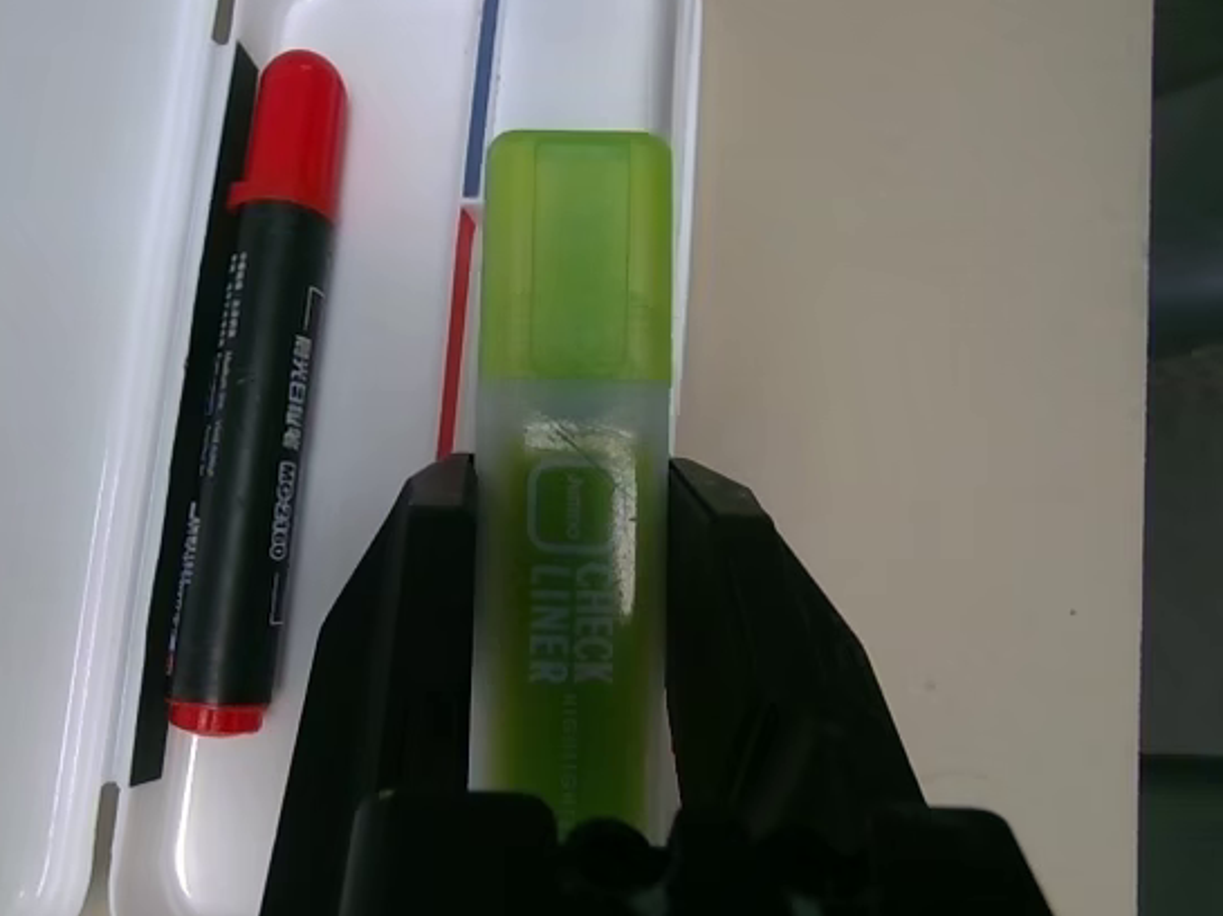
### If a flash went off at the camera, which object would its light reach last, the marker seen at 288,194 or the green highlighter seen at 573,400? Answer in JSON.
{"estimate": "the marker"}

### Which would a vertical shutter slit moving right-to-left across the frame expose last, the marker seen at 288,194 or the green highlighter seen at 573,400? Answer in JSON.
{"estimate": "the marker"}

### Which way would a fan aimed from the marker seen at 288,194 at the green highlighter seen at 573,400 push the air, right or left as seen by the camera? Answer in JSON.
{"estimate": "right"}

